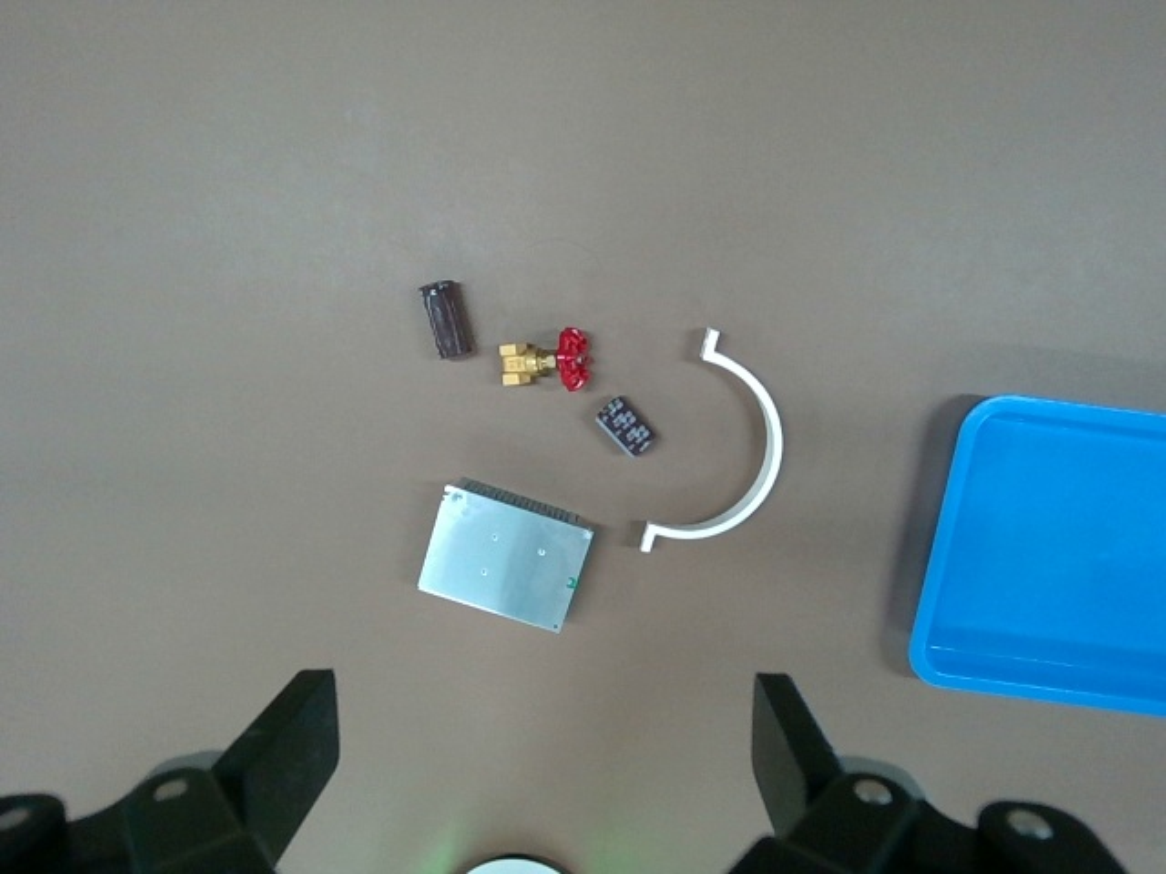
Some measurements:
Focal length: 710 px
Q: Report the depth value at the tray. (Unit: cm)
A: 62.4 centimeters
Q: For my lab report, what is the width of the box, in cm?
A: 13.0 centimeters
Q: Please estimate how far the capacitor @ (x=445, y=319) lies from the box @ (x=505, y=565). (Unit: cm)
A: 21.2 centimeters
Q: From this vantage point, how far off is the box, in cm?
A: 60.3 centimeters
